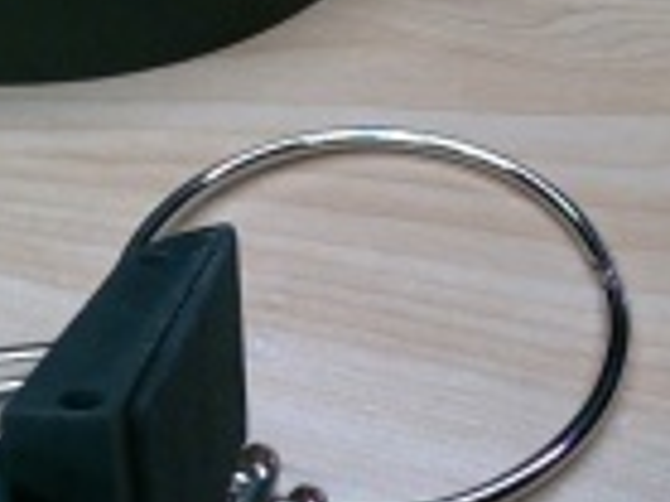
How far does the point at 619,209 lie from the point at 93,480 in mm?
138

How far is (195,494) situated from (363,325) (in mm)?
90

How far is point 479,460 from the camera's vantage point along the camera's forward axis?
0.504ft

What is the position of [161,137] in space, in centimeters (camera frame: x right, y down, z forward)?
(-3.4, -2.3, 21.4)

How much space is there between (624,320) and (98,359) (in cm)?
10.8

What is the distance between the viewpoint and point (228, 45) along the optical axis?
236 millimetres

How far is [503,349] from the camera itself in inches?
6.64

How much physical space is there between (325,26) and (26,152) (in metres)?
0.071

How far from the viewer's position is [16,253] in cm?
19.4

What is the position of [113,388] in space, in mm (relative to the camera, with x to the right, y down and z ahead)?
(-15, 10, 75)

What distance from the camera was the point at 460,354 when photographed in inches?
6.63

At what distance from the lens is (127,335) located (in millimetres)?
84

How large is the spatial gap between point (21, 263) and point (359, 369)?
0.216 feet

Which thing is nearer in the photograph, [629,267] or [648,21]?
[629,267]

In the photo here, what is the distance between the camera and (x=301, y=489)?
0.145m

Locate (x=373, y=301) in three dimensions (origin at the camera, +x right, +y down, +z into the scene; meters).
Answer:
(0.007, 0.009, 0.178)

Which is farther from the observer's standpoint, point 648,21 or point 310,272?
point 648,21

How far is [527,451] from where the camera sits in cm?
15.4

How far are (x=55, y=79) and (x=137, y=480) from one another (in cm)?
17.1

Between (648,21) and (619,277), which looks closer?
(619,277)

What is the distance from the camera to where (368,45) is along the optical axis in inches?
9.16
